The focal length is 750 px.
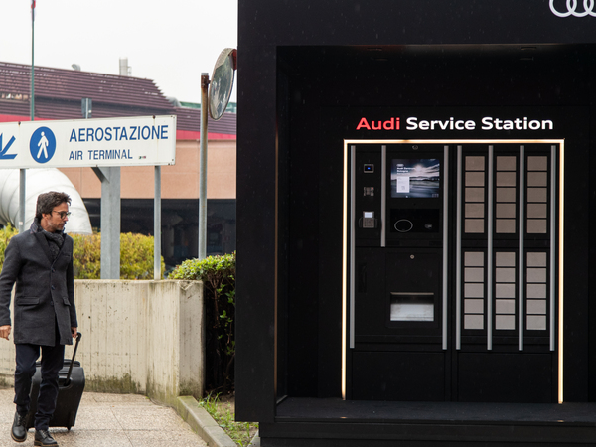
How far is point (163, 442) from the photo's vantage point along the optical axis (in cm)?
578

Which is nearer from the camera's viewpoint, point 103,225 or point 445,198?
point 445,198

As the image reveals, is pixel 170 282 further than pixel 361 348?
Yes

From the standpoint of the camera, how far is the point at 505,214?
19.3 feet

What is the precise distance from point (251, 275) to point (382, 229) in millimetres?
1298

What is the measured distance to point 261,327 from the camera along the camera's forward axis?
5.07 metres

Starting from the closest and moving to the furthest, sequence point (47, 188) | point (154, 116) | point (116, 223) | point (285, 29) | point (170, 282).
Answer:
point (285, 29) → point (170, 282) → point (154, 116) → point (116, 223) → point (47, 188)

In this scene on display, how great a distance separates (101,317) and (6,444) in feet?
7.74

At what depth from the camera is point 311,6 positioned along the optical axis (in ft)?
16.5

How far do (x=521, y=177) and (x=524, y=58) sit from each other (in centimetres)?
90

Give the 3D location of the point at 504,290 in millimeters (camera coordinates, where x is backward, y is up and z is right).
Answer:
(-5882, -522, 1603)

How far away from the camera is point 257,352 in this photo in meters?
5.08

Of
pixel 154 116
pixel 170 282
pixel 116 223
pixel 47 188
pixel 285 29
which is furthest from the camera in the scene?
pixel 47 188

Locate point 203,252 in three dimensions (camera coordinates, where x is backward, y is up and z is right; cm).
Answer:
(-797, -31, -100)

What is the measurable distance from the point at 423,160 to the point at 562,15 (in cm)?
148

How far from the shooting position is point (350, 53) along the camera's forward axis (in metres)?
5.35

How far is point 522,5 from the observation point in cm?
494

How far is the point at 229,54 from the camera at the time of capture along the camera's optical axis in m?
6.65

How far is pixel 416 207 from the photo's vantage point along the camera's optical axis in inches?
232

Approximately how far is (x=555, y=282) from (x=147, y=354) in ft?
13.2

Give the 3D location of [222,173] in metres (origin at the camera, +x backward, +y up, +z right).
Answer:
(-31.28, 2.08, -3.15)

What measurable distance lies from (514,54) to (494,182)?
0.99 m

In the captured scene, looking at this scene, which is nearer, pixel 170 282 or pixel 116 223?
pixel 170 282
